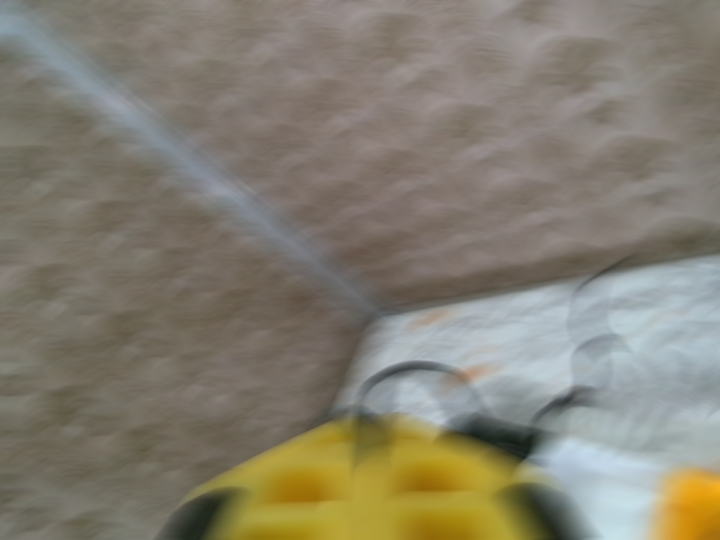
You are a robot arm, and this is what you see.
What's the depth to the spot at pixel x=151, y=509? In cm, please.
72.1 centimeters.
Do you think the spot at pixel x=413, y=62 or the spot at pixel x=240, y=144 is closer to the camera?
The spot at pixel x=413, y=62.
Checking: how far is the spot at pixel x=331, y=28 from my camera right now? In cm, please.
51.2 centimeters.
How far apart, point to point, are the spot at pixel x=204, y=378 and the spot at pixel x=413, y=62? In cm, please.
64.0 centimeters.
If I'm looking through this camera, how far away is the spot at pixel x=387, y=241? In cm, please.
82.4 centimeters.
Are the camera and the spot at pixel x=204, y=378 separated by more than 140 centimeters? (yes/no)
No.
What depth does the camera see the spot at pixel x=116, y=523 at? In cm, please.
68.9 centimeters.
